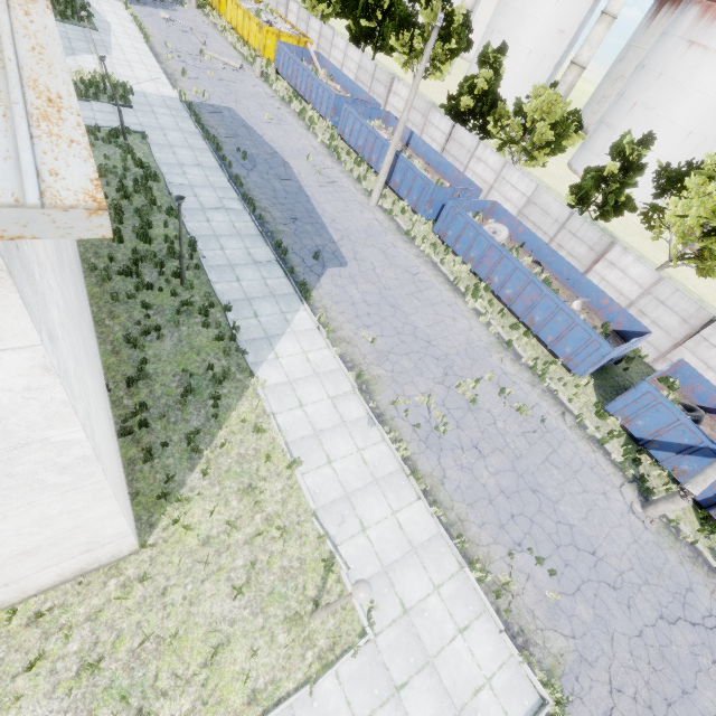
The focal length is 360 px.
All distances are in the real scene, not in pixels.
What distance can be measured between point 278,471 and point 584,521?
1013 cm

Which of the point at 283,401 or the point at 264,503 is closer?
the point at 264,503

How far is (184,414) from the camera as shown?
983cm

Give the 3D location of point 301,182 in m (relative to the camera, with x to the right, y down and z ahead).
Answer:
(-3.30, -10.23, 20.92)

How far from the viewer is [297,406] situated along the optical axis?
11125 mm

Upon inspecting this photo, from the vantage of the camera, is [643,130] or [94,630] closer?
[94,630]

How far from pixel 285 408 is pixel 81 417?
281 inches

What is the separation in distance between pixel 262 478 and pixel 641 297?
862 inches

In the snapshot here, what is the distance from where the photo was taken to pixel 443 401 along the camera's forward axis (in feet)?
43.6

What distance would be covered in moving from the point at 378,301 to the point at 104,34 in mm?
30442

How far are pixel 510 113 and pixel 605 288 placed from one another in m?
17.9

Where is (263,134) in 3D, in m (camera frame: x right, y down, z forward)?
(-6.23, -14.72, 23.61)

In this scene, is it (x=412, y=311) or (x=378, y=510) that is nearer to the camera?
(x=378, y=510)

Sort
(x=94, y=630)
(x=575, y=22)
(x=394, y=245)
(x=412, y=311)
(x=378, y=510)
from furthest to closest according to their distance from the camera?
1. (x=575, y=22)
2. (x=394, y=245)
3. (x=412, y=311)
4. (x=378, y=510)
5. (x=94, y=630)

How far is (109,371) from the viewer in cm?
992

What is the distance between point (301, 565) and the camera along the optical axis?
8.40 meters

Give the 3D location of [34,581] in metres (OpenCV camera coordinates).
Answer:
(-5.57, 3.84, 6.16)

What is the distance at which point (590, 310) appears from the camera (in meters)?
19.4

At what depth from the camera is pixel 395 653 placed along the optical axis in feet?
25.9

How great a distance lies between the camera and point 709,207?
713 inches

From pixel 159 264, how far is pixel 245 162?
35.1 feet

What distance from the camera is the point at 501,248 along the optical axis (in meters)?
18.4

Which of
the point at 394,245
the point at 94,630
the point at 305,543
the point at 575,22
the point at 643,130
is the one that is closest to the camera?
the point at 94,630
